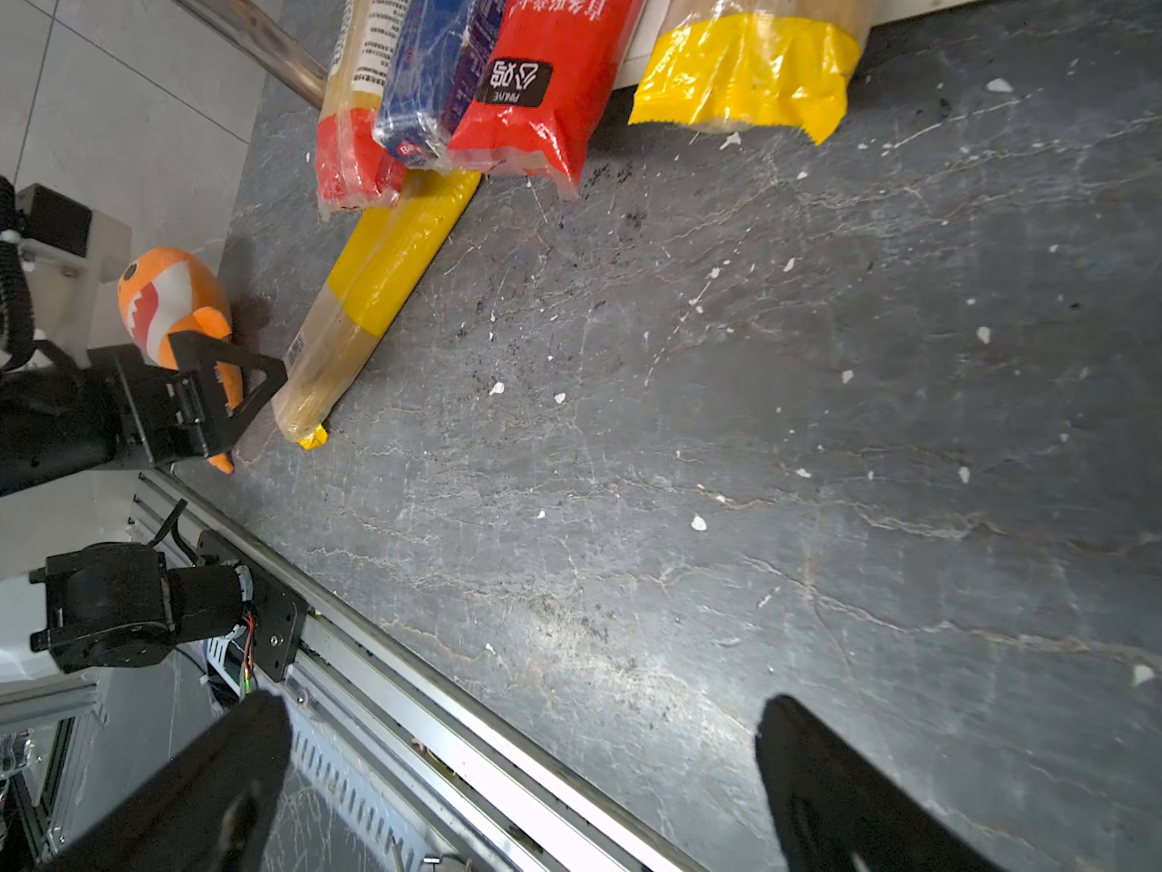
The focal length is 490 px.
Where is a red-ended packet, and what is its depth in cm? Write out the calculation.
Pixel: (531, 119)
Edges: (489, 62), (606, 103)
Size in pixels = sqrt((606 - 489)^2 + (103 - 62)^2) = 124 px
Real size ≈ 5.9 cm
Depth = focal length * real size / size in pixels = 490 * 5.9 / 124 = 23.3 cm
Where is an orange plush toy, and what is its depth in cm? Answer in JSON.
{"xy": [172, 298], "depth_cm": 49.9}
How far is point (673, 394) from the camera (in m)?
0.277
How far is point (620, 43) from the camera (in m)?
0.231
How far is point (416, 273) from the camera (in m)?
0.395
